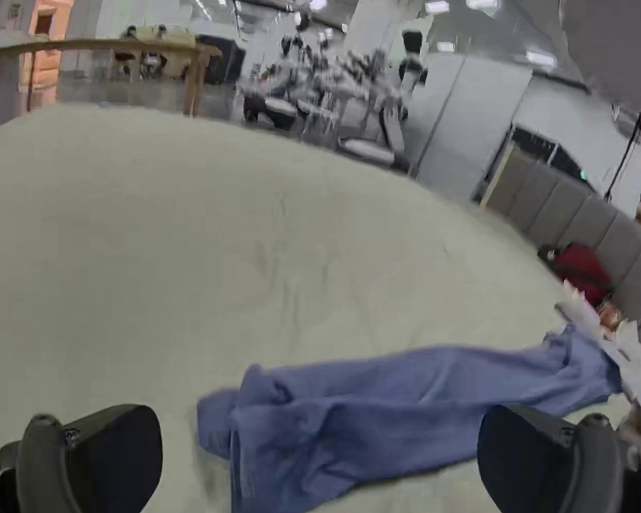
<question>Can you tell how far the point at (392, 96) is from the camera? Tell me briefly.</question>
<answer>223.8 cm, roughly.</answer>
<question>How much more remote from the camera is the point at (517, 141) than the point at (128, 172)? Tell me briefly.</question>
<answer>325.8 cm more distance.</answer>
<question>What's the z-distance of the point at (114, 352) from the camera? Tell me briefly.</question>
<answer>Looks like 18.7 cm.</answer>
<question>What's the distance from my viewpoint to the point at (238, 419)? Tell me briefly.</question>
<answer>About 17.0 cm.</answer>
<question>Length of the straight line joining the point at (517, 141) and the point at (506, 120)? Answer in a sentence.</question>
<answer>They're about 186.0 cm apart.</answer>
<question>Could you estimate how far the point at (506, 120) is from the camera? Answer in a sentence.</question>
<answer>The depth is 234.7 cm.</answer>
